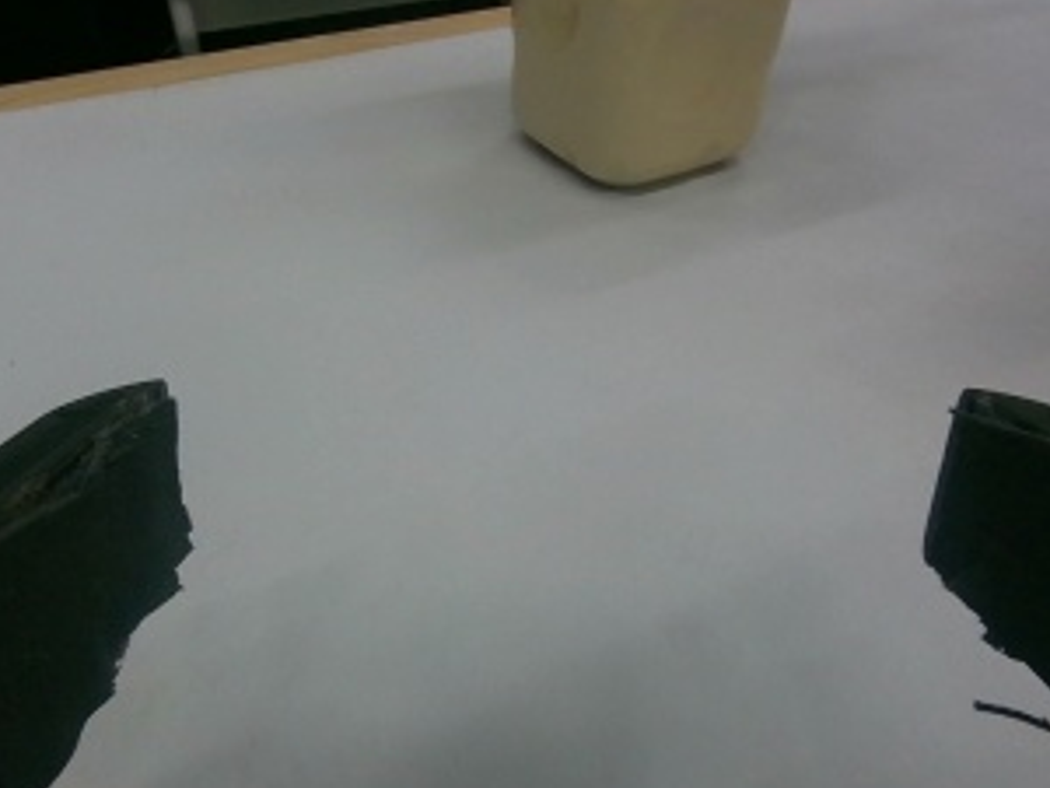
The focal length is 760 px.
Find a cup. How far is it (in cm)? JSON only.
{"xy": [652, 71], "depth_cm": 25.7}
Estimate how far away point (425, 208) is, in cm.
28.5
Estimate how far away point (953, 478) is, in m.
0.083
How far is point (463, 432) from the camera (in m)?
0.200
